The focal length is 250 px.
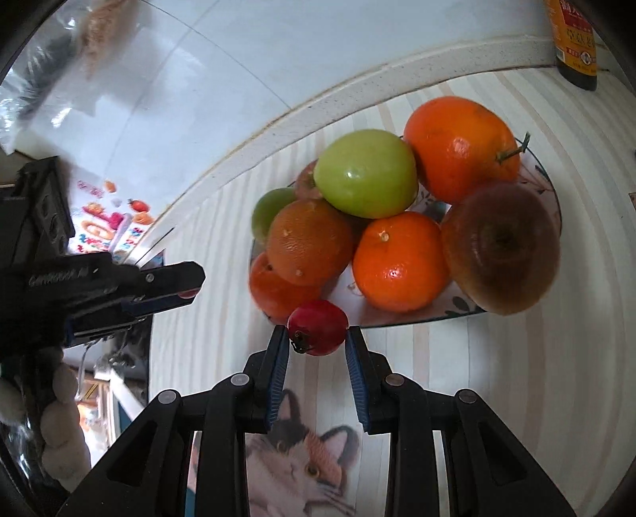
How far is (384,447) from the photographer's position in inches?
5.68

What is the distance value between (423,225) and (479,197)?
0.142 ft

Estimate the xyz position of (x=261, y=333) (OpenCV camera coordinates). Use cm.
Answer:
(-5.9, 6.6, 25.1)

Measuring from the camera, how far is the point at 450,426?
57mm

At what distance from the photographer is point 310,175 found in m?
0.17

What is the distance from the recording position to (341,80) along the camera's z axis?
242mm

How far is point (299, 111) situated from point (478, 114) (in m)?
0.25

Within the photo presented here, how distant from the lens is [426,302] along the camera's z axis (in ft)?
0.44

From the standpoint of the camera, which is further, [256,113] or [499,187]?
[256,113]

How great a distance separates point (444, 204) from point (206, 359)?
0.33 metres

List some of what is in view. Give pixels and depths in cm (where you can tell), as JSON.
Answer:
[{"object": "plate", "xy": [550, 187]}, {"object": "brown round fruit", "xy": [502, 247], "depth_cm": 7.5}, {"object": "round orange mandarin", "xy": [400, 261], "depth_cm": 12.7}, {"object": "shiny green apple", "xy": [365, 173], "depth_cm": 12.1}]

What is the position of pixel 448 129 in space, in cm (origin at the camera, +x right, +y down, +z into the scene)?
(7.3, -7.7, 10.6)

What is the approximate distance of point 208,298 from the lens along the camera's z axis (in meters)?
0.34

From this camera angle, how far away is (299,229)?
137 mm

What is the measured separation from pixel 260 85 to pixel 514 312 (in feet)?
1.13

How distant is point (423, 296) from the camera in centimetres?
12.8

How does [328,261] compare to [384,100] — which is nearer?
[328,261]

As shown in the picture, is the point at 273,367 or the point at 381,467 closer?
the point at 273,367
